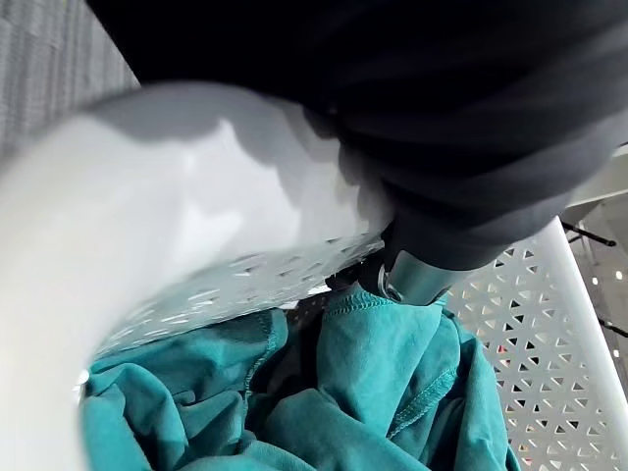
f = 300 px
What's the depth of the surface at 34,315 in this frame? 3.9 cm.
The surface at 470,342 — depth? 17.3 cm.
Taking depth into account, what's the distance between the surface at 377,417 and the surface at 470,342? 7.9 cm.
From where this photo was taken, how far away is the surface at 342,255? 8.5 cm.
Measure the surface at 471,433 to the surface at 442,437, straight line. 1.5 cm.
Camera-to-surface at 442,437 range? 15.4 cm.
